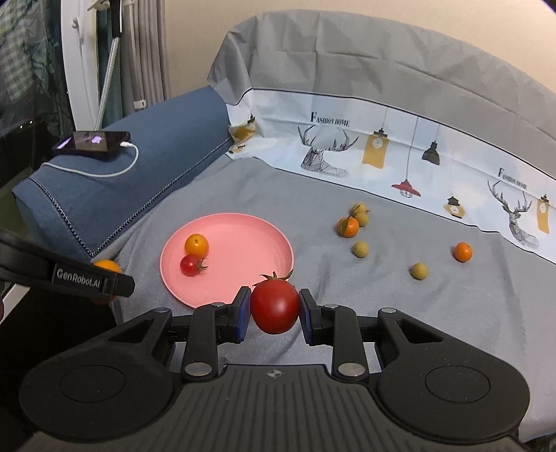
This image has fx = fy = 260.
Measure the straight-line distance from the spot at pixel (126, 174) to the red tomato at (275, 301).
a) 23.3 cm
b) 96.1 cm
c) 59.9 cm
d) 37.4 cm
d) 37.4 cm
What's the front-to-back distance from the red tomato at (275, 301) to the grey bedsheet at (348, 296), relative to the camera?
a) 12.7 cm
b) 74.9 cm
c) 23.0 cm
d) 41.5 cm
c) 23.0 cm
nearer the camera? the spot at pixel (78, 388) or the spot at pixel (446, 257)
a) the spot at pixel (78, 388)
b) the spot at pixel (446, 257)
a) the spot at pixel (78, 388)
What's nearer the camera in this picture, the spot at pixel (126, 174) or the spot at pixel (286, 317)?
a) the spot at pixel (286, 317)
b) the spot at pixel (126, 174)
a) the spot at pixel (286, 317)
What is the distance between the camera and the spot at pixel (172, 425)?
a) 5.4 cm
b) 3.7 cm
b) 3.7 cm
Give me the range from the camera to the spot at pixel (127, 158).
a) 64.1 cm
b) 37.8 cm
b) 37.8 cm
